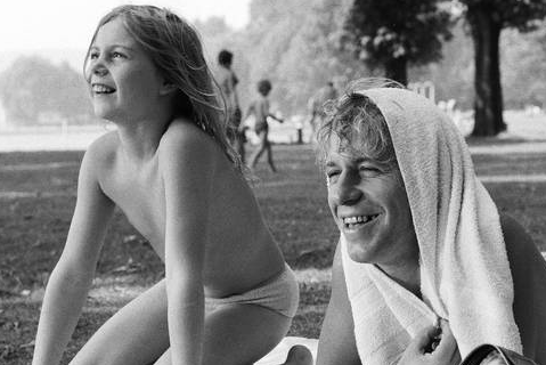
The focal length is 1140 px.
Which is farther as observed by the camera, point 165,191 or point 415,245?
point 165,191

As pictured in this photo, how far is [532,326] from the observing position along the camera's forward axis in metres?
3.49

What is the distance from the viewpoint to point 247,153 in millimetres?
27351

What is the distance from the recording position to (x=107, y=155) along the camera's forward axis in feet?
15.1

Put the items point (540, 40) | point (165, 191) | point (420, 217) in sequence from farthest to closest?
point (540, 40) → point (165, 191) → point (420, 217)

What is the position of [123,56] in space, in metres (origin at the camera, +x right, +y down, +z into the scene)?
(-0.56, -0.47, 4.31)

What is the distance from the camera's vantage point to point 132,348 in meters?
4.56

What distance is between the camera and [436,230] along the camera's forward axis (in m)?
3.40

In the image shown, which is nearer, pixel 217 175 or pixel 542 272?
pixel 542 272

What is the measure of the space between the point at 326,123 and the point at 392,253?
1.49ft

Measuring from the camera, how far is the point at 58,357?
4.45 meters

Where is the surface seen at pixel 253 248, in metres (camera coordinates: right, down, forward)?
(-0.08, 0.27, 4.69)

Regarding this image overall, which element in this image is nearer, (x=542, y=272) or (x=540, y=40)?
(x=542, y=272)

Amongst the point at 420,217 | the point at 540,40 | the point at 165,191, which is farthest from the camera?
the point at 540,40

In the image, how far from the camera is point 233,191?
4.56 meters

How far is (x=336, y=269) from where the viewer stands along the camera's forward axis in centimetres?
390

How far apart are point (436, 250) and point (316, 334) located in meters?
2.82

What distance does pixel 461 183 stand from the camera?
3.36 meters

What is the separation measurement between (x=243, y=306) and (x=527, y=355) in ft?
4.94

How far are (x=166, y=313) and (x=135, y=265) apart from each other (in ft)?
14.2

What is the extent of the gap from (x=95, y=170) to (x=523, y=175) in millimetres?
13437

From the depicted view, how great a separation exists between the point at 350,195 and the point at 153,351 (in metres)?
1.51

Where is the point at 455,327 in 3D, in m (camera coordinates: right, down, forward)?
(0.54, 0.43, 3.34)
